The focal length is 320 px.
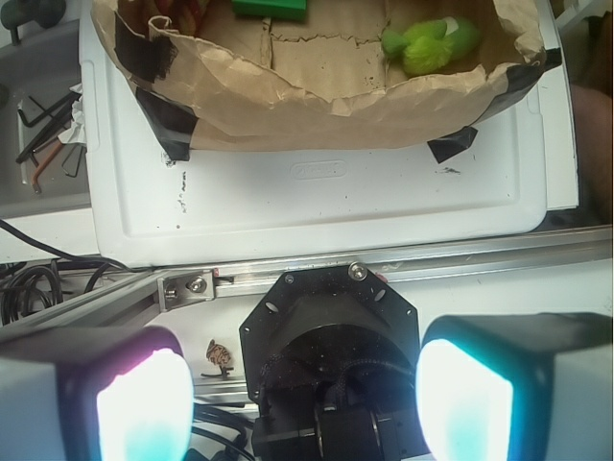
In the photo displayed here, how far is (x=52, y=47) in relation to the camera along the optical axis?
298 mm

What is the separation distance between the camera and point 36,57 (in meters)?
0.30

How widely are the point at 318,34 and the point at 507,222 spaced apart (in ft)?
0.81

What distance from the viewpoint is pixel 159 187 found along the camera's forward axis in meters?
0.29

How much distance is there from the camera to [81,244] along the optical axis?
0.953 ft

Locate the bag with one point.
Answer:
(287,91)

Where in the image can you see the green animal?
(432, 43)

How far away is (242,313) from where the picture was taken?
301 millimetres

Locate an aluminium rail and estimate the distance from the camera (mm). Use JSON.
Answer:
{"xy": [460, 255], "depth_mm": 282}

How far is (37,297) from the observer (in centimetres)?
29.2

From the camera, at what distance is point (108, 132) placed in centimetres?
28.7

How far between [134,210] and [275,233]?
13.2 cm

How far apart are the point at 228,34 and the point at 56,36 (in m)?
0.19

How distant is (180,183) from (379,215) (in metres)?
0.18

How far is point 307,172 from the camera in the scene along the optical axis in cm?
28.7

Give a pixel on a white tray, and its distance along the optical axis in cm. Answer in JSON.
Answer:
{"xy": [336, 191], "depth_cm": 28.5}

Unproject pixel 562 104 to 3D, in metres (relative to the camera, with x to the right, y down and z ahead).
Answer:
(0.269, -0.130, 0.286)

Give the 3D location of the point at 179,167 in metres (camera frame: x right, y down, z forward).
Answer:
(-0.103, -0.062, 0.289)
